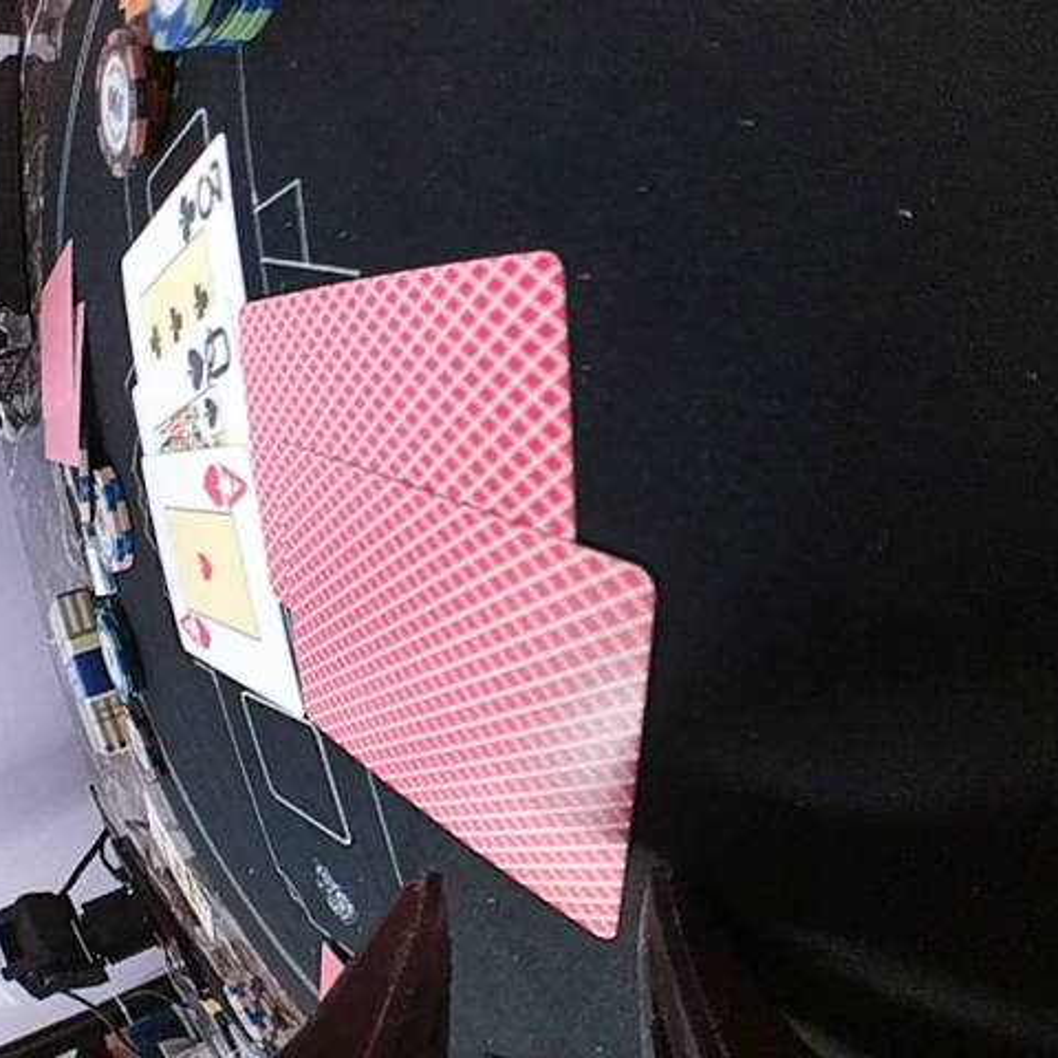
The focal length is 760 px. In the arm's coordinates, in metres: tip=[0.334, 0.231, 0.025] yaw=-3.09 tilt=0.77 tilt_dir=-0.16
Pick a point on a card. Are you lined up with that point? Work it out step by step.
Card: at (203, 505)
Where the gripper would land if lowered straight down: (602, 872)
Gap right in the image ≈ -0.130 m
Gap up in the image ≈ 0.032 m
Image right, in the arm's axes = (cos(yaw), sin(yaw)) = (cos(-3.09), sin(-3.09)) = (-0.999, -0.052)
Image up, in the arm's axes = (-sin(yaw), cos(yaw)) = (0.052, -0.999)
Move = gap right × image right + gap up × image up = -0.130 × (-0.999, -0.052) + 0.032 × (0.052, -0.999) = (0.132, -0.025) m
Goal = tip + move = (0.334, 0.231) + (0.132, -0.025) = (0.466, 0.206) m
Length of the move = √(0.132² + (-0.025)²) = 0.134 m
Lined up (within 0.02 m)? 0.134 ≥ 0.02, so no
